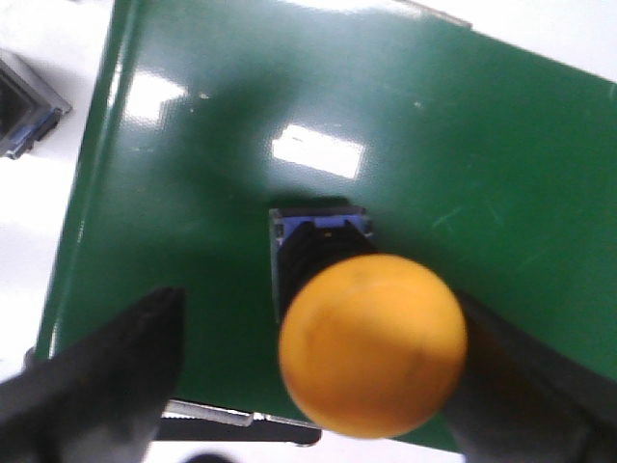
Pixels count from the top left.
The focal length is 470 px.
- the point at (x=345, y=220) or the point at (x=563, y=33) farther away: the point at (x=563, y=33)
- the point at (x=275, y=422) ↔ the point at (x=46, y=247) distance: 13.0 centimeters
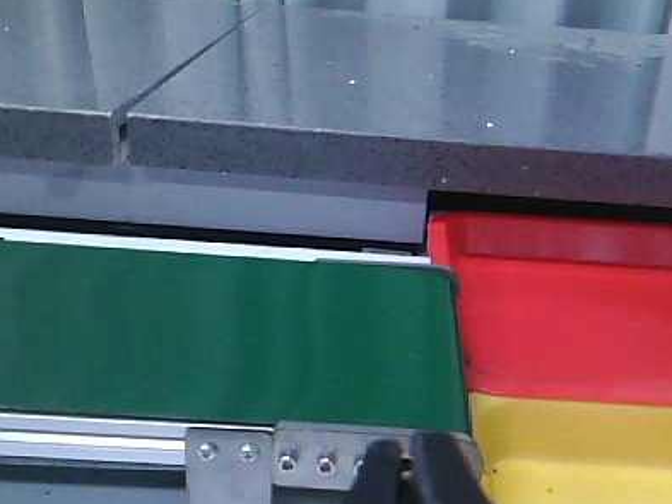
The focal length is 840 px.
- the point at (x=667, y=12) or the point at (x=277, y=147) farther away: the point at (x=667, y=12)
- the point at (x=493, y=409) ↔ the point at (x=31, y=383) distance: 21.0 centimeters
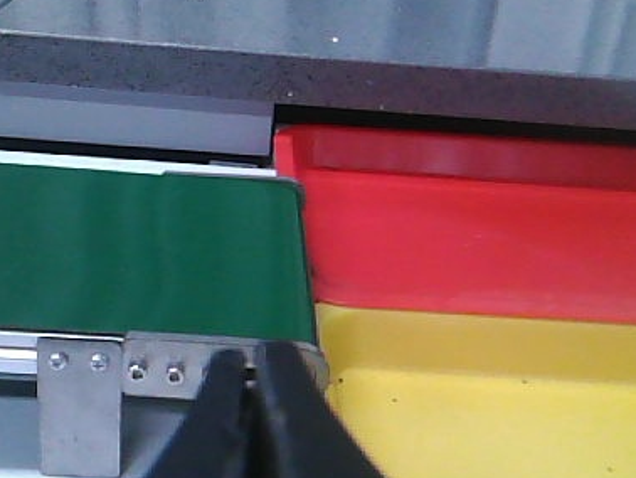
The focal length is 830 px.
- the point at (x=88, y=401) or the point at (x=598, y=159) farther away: the point at (x=598, y=159)
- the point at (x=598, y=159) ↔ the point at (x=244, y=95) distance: 27.3 centimeters
